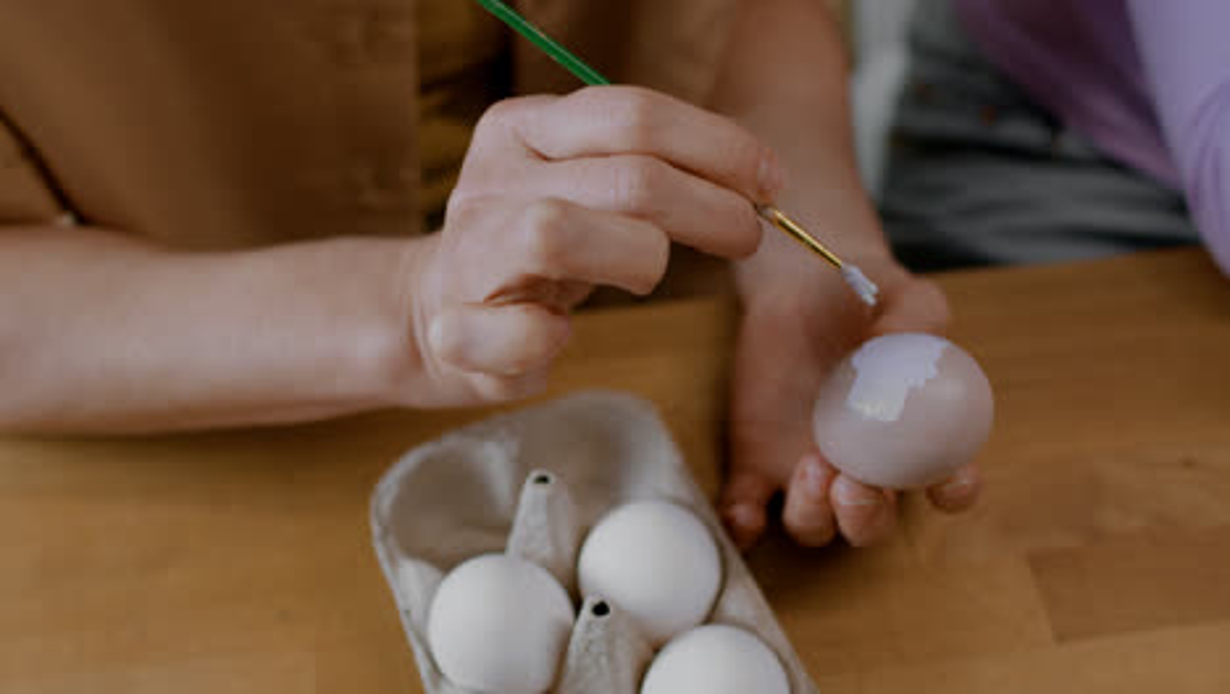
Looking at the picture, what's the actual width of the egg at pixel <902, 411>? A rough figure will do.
5 centimetres
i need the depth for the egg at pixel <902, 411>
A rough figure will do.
38 centimetres
